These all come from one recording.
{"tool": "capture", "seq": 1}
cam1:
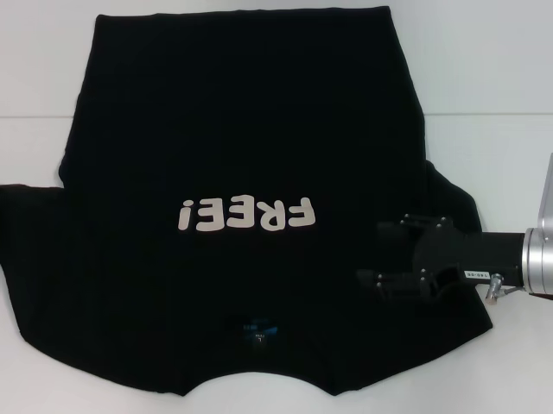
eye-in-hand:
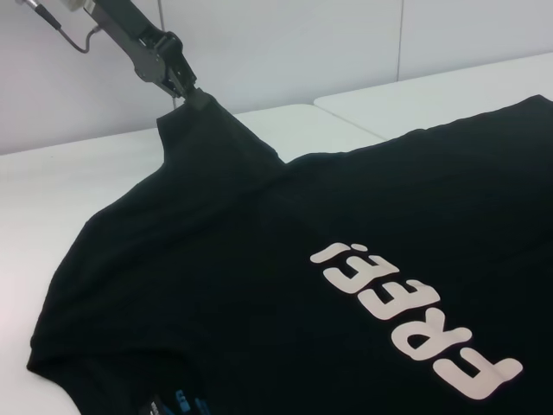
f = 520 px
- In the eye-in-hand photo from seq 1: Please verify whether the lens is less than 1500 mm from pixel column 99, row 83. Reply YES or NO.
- YES
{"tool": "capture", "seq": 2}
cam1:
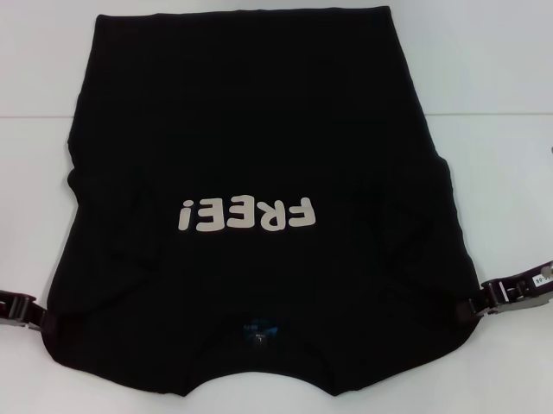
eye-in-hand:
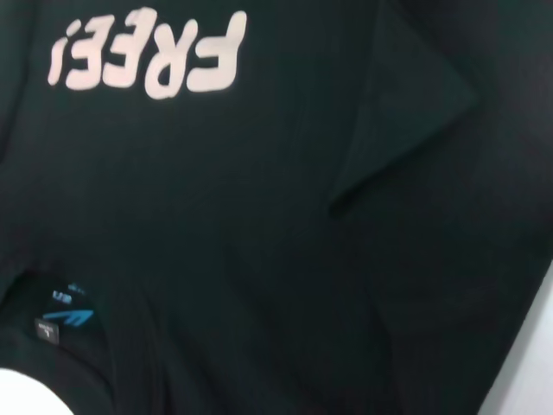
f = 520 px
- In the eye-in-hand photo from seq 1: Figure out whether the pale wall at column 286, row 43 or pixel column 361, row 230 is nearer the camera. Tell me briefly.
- Pixel column 361, row 230 is the nearer one.
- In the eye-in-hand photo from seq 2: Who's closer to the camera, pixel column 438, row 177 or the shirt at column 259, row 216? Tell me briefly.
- pixel column 438, row 177
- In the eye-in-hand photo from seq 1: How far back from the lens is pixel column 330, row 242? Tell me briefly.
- It's about 440 mm away.
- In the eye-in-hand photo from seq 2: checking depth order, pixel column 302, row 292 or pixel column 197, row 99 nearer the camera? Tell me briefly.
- Going with pixel column 302, row 292.
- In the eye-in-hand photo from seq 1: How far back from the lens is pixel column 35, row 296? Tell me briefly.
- About 395 mm from the camera.
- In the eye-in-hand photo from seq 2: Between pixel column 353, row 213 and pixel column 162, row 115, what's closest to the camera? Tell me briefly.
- Pixel column 353, row 213 is closer to the camera.
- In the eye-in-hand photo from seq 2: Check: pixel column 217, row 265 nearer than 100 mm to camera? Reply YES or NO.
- NO
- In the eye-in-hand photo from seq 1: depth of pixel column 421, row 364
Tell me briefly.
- The depth is 312 mm.
